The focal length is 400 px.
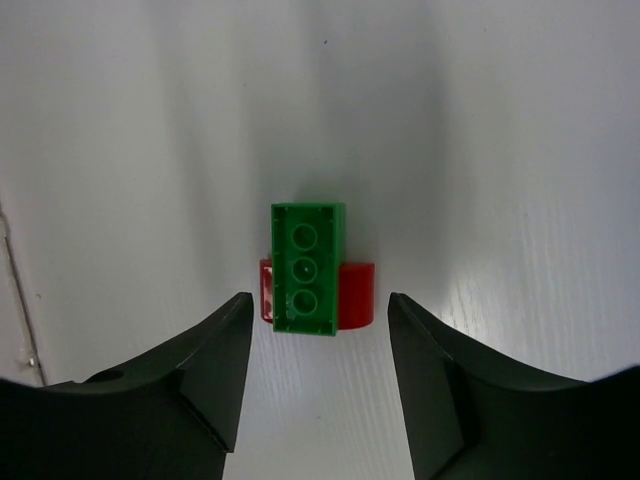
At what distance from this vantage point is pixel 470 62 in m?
0.190

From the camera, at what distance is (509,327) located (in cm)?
20.3

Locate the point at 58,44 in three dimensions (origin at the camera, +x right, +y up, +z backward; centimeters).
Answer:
(-16.1, 12.0, -23.3)

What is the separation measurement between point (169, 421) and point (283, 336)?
16.1cm

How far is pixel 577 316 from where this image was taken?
195 millimetres

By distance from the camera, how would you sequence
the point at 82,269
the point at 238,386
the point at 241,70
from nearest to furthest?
the point at 238,386
the point at 241,70
the point at 82,269

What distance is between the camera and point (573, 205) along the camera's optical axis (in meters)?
0.189

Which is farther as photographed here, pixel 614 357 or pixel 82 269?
pixel 82 269

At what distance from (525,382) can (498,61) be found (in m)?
0.172

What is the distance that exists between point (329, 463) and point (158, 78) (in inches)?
9.70

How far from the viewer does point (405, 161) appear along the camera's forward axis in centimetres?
20.2

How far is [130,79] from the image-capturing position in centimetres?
22.7

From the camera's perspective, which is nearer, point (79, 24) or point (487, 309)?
point (487, 309)

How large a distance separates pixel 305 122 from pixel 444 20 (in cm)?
8.4

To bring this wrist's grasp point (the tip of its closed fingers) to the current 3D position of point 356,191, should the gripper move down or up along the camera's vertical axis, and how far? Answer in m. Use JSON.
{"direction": "up", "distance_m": 0.050}

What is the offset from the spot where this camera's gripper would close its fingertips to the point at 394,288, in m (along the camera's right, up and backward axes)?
(0.039, -0.002, -0.063)

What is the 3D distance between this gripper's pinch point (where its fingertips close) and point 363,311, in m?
0.059

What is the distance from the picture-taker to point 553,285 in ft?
0.642

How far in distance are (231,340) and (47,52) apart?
0.235m

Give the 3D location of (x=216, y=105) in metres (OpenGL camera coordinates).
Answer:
(-0.062, 0.078, -0.218)

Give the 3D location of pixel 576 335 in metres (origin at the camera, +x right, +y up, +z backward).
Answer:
(0.126, -0.046, -0.197)

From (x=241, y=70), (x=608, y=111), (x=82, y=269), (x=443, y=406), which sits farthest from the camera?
(x=82, y=269)

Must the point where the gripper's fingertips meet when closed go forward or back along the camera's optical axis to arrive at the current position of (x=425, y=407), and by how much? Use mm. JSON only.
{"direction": "back", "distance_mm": 53}

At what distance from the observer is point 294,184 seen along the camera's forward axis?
215 mm

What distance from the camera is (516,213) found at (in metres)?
0.195

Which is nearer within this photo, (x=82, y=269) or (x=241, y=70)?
(x=241, y=70)

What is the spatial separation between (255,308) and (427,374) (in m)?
0.152
